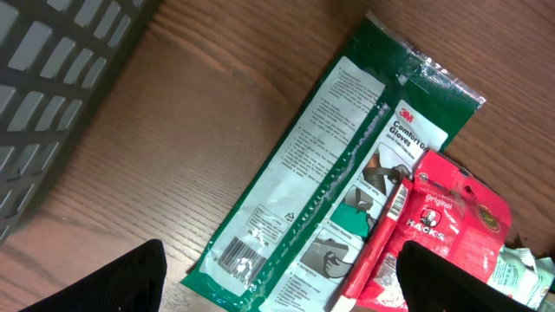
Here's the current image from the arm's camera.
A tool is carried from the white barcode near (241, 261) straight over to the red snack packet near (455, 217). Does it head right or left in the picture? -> Right.
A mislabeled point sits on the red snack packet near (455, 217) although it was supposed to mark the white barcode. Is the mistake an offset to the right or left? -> Right.
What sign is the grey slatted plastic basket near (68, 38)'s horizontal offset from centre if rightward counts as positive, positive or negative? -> Negative.
